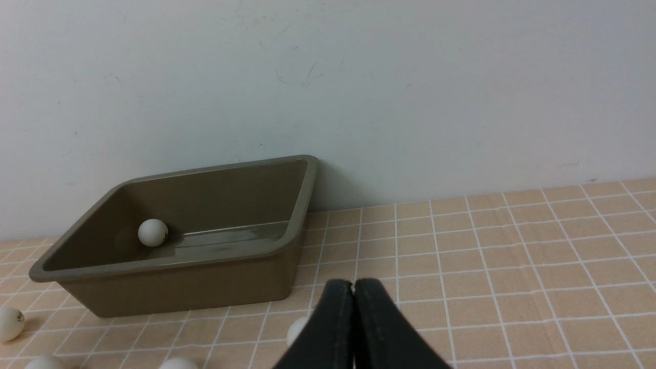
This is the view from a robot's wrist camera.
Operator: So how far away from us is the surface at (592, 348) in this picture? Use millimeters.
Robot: The depth is 393 millimeters.
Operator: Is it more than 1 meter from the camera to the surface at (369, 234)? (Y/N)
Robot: N.
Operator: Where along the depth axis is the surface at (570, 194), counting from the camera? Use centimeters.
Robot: It's about 59.9 centimeters away.
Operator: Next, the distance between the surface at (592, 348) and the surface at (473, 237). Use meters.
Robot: About 0.189 meters apart.
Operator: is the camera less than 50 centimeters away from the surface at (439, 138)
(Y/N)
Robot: N.
